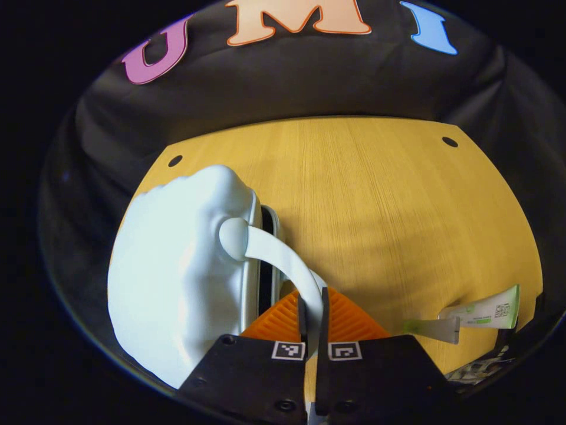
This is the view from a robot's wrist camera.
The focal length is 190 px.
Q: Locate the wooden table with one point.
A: column 389, row 212
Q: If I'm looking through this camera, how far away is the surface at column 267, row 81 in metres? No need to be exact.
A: 0.39 m
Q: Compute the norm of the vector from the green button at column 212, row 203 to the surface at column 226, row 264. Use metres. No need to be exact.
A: I don't see any green button in this image.
